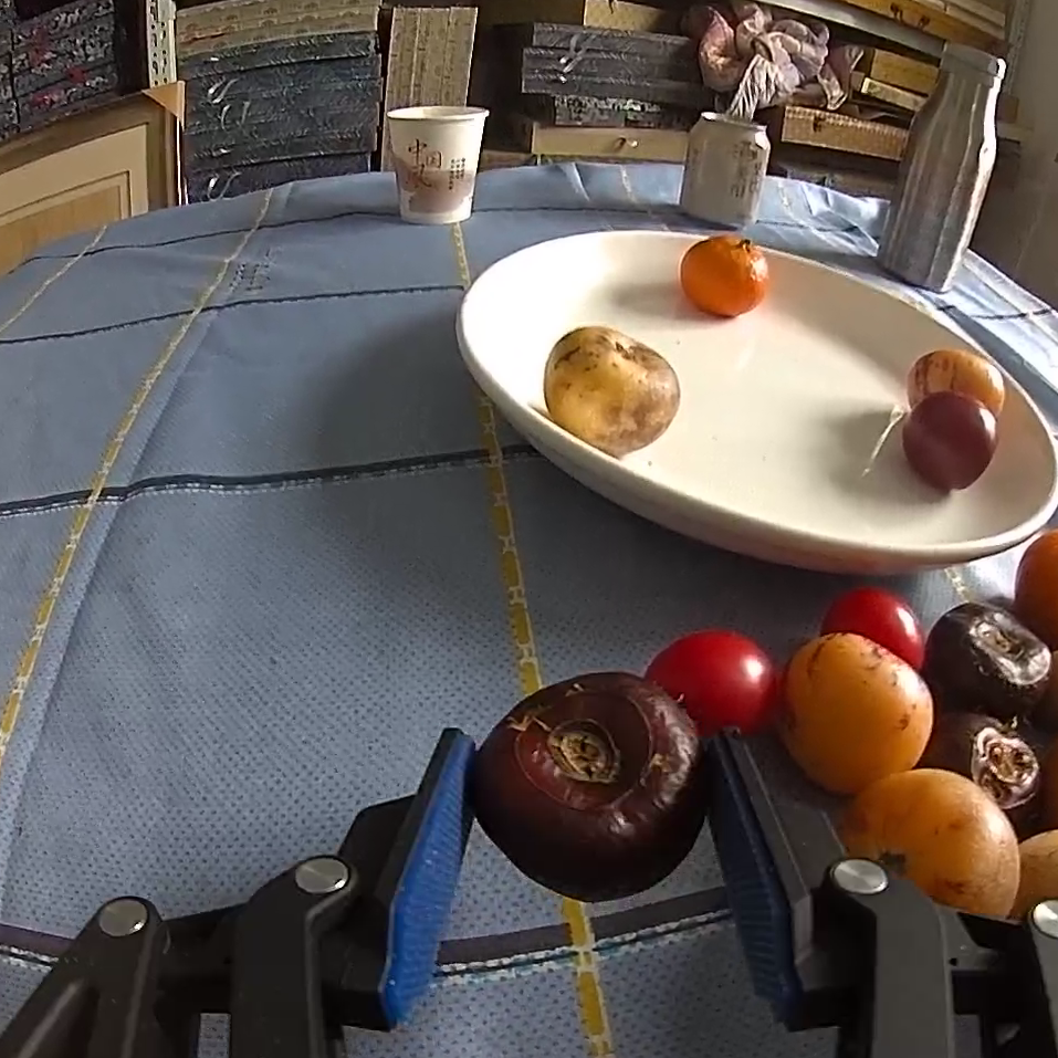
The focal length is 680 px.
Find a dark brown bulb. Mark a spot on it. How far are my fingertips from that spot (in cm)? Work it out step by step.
Where the fingertips would meet: pixel (587, 757), depth ≈ 13.1 cm
Dark brown bulb: pixel (590, 800), depth ≈ 10.6 cm
Ahead = object depth - fingertip depth = 10.6 - 13.1 = -2.5 cm
Right of the fingertips ≈ 0.1 cm
Down from the fingertips ≈ 0.1 cm
Total distance = √(ahead² + right² + down²) = √((-2.5)² + 0.1² + 0.1²) = 2.5 cm
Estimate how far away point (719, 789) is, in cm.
10.7
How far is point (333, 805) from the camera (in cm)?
14.5
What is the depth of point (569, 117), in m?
1.095
